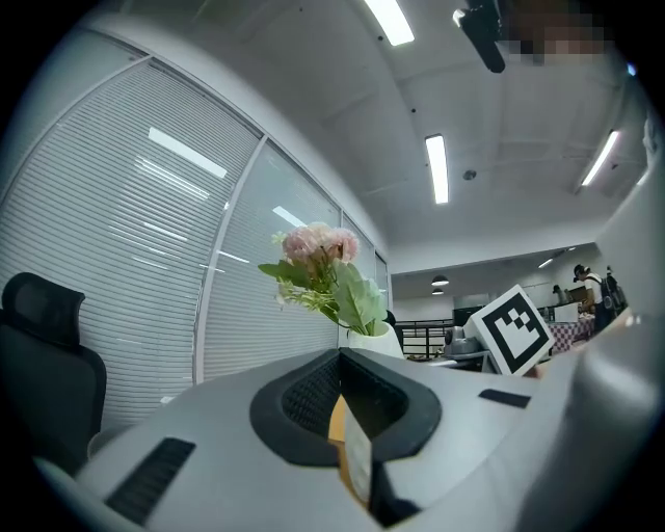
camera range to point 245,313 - 71.5 cm
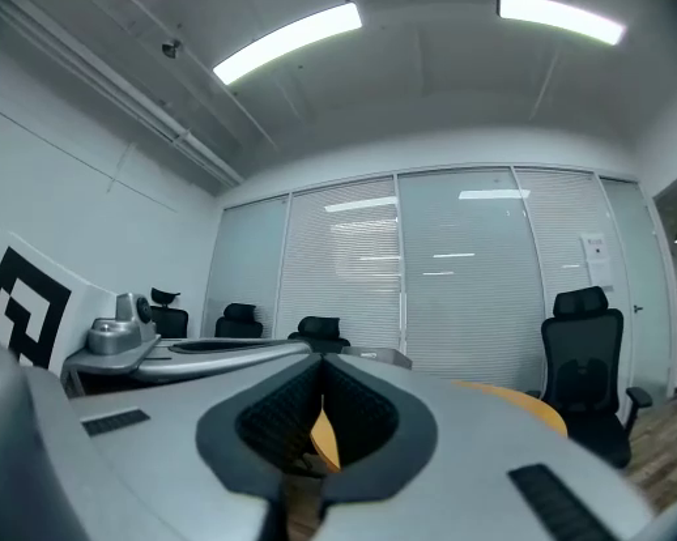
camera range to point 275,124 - 228.0 cm
